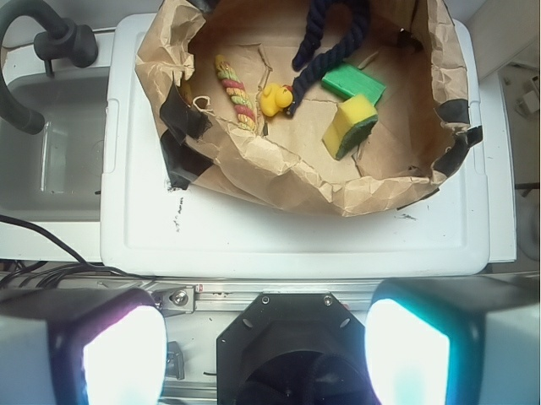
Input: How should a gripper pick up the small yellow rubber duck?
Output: Gently pinch it by its sides
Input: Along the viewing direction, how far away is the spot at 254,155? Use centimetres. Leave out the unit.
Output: 17.5
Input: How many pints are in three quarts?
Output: Six pints
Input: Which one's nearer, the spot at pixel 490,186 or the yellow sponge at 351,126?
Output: yellow sponge at 351,126
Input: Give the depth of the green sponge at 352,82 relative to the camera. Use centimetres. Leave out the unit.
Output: 27.9
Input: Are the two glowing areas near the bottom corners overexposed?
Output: Yes, they're nearly pure white
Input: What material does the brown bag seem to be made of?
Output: Paper
